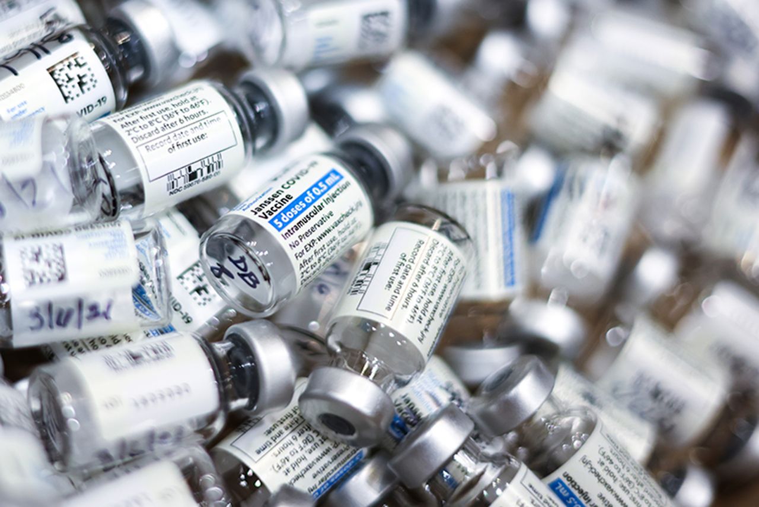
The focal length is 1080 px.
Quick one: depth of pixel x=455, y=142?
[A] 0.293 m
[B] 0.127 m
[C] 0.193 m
C
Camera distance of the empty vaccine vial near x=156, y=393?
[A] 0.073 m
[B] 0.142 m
B
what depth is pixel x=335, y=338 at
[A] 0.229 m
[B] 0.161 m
B
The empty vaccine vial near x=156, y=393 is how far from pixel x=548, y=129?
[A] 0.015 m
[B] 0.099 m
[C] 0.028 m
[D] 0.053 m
B
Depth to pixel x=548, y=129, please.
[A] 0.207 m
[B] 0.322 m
A
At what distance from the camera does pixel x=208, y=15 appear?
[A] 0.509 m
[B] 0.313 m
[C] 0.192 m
C
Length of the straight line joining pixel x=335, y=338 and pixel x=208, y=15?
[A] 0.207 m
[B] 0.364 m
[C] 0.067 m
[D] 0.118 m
C
